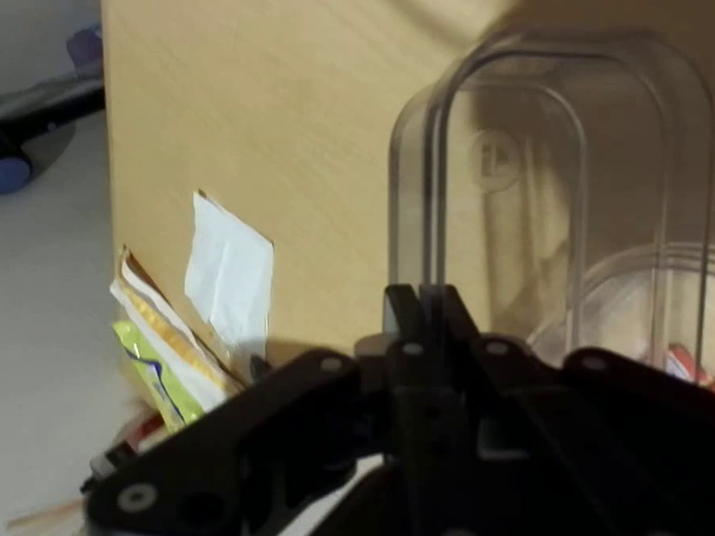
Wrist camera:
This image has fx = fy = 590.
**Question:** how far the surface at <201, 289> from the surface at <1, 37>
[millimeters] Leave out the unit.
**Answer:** 877

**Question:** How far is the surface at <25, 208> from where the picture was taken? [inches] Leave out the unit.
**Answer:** 43.8

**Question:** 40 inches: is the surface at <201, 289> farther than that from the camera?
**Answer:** nope

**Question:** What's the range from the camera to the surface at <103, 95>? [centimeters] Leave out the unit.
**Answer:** 126.1

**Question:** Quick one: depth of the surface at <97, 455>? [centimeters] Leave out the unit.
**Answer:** 85.2

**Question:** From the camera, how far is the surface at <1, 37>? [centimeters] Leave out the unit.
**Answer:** 110.3

